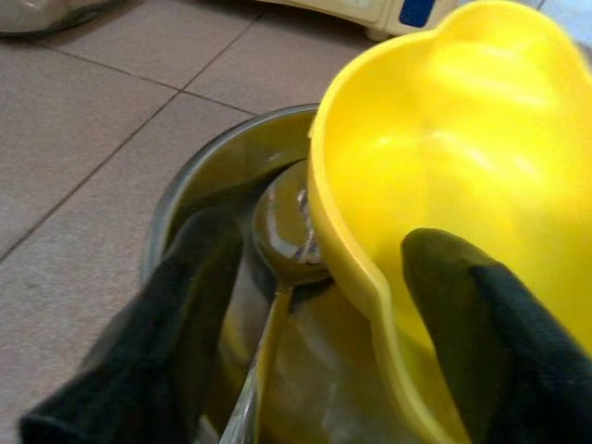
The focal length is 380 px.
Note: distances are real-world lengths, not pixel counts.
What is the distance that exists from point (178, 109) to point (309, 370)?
6.24 inches

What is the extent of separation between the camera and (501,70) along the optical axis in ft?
0.454

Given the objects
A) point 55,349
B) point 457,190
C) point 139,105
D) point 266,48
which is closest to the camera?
point 55,349

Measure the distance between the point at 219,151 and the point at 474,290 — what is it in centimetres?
11.3

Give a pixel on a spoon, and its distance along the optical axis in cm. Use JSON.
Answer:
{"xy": [282, 249], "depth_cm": 13.5}

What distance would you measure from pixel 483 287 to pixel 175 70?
0.226 m

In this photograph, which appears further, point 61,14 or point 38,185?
point 61,14

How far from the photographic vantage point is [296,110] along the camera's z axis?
0.542ft

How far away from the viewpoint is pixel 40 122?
188mm

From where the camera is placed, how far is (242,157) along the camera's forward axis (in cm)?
15.6

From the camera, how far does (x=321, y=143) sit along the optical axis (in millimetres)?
100

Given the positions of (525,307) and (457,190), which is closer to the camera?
(525,307)

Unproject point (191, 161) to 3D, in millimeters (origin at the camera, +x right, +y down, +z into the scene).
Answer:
(-43, -24, 150)

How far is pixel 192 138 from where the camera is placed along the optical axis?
0.197 m

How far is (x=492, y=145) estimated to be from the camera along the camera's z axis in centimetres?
14.9

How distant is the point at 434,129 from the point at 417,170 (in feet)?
0.061

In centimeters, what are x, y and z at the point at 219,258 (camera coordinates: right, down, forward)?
(-1.8, 0.8, 8.3)

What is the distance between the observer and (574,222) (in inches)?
5.29
